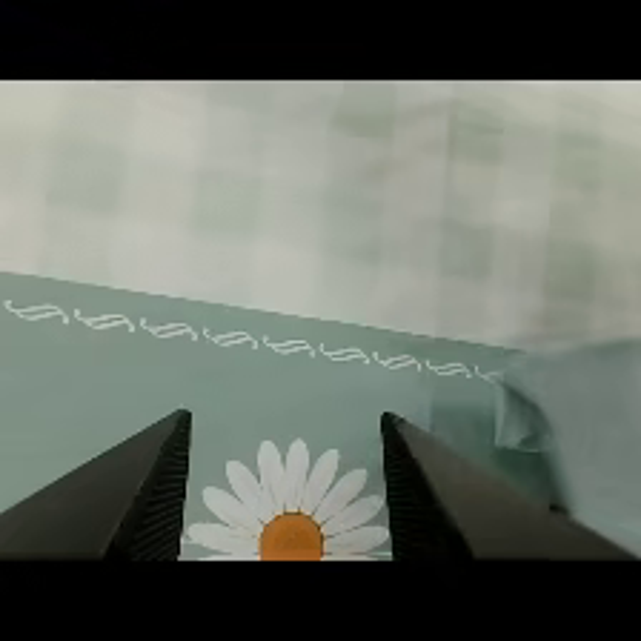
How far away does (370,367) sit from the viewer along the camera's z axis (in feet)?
1.358

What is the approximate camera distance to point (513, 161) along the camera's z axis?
0.458 meters

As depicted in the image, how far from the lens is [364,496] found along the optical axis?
0.405 meters

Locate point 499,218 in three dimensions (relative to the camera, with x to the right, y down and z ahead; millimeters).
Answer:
(131, -74, 450)

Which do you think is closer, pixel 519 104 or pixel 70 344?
pixel 70 344

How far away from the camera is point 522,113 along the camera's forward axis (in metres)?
0.463

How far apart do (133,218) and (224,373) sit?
3.94 inches

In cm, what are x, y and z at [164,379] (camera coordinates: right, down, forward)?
(-7.4, 2.6, 37.9)

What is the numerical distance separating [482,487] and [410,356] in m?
0.337

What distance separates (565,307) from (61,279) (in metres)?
0.318

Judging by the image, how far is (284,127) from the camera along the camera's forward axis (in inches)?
16.30

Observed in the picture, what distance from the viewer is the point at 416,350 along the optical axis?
1.391ft

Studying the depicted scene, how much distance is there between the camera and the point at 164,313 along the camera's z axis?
1.254 ft

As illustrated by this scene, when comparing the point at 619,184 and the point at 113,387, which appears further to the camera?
the point at 619,184

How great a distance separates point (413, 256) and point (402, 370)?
0.237 feet

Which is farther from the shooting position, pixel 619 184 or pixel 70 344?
pixel 619 184

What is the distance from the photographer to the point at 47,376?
36.1cm

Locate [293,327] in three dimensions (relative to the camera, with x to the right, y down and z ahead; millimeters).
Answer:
(-3, -2, 403)

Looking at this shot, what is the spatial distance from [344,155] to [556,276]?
16.4 cm

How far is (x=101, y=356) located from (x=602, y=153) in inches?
14.29

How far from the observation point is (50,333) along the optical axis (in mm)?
364
